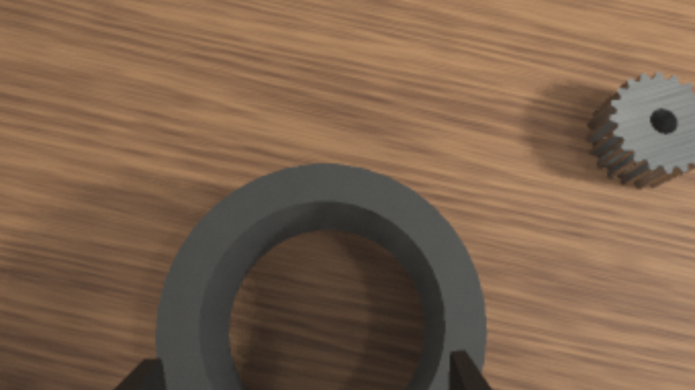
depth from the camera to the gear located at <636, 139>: 0.219 m.
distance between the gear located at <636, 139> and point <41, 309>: 0.241 m.
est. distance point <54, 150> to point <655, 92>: 0.248 m.
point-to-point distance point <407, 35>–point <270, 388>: 0.161 m.
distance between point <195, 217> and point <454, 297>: 0.113 m.
